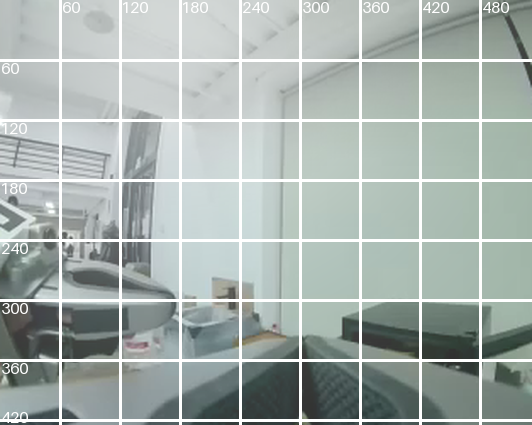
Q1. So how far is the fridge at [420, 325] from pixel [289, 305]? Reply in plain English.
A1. I get 4.6 ft.

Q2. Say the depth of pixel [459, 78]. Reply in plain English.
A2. The depth is 3.7 ft.

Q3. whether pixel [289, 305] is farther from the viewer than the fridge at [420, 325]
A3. yes

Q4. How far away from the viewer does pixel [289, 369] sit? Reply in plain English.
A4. 0.3 ft from the camera.

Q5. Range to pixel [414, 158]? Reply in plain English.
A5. 4.3 ft, roughly.

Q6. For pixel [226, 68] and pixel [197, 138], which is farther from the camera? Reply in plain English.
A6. Pixel [197, 138] sits farther back.

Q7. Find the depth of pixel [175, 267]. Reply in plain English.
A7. I'd estimate 10.0 ft.

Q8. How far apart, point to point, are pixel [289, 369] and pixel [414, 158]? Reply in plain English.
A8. About 5.1 ft, straight-line.

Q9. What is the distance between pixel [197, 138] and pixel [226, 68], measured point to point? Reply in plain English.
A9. Best guess: 2.9 ft.

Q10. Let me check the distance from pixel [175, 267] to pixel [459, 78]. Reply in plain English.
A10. Roughly 10.7 ft.

